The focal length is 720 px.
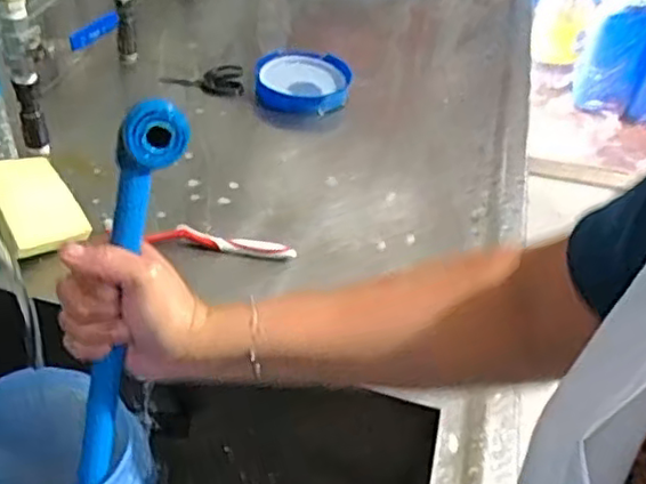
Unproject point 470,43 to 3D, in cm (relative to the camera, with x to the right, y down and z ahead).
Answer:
(21.3, -29.3, 110.3)

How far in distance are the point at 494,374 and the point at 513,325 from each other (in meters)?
0.034

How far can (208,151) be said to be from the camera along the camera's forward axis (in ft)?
2.705

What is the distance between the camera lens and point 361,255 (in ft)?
2.349

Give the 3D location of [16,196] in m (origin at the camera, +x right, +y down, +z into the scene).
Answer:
(-0.288, -0.042, 0.645)

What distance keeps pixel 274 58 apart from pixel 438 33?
0.989 feet

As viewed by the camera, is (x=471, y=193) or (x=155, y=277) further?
(x=471, y=193)

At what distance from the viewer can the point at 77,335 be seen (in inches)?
17.28

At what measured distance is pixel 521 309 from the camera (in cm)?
43.6

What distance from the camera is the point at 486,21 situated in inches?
44.81

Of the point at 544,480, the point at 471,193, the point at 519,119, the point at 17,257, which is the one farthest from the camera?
the point at 519,119

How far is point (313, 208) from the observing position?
2.533ft

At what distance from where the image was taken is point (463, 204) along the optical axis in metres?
0.796

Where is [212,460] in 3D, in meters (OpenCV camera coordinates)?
(-0.134, 0.263, 0.852)

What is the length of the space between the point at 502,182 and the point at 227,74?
37.4cm

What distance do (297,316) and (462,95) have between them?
2.052 ft

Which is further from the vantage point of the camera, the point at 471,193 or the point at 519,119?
the point at 519,119

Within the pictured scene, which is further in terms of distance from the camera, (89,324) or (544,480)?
(89,324)

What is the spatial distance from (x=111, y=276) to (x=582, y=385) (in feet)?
0.856

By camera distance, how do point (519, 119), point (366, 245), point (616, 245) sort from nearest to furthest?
point (616, 245) → point (366, 245) → point (519, 119)

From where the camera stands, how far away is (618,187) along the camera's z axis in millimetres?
2362

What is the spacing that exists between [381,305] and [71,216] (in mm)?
358

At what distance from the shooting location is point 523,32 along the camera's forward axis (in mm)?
1147
